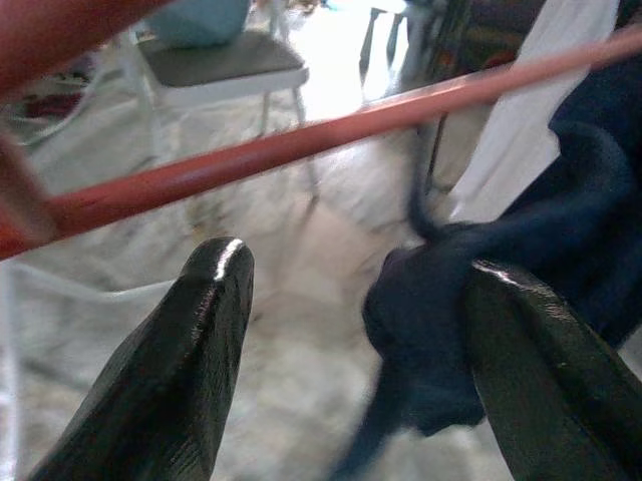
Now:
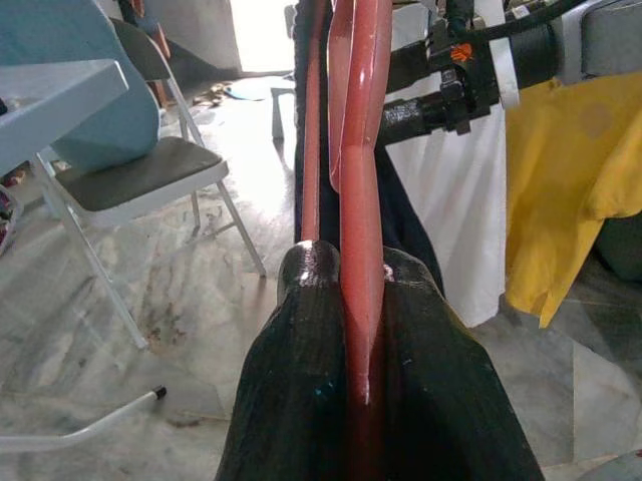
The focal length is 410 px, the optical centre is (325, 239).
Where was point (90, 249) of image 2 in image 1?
[157, 129]
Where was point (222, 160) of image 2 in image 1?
[303, 66]
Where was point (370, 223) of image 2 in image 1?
moved
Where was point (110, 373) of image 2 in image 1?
[153, 250]
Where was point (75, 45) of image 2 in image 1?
out of view
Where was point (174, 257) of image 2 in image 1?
hidden
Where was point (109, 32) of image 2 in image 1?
out of view
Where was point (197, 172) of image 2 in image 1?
[275, 72]
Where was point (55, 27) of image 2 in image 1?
out of view
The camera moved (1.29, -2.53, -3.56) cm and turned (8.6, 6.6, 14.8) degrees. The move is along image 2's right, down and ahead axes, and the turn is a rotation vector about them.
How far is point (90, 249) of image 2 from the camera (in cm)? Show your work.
In image 1: (157, 129)
Lens distortion: small
Corrected for the turn = (157, 129) rotated by (-8.6, -6.6, -14.8) degrees = (88, 242)
Parallax in y = 242 - 249 = -7 px, too small to triangulate
Depth ≈ 98.2 cm
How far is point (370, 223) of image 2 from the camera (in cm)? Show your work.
In image 1: it moved, so can't triangulate
Depth ≈ 7.7 cm
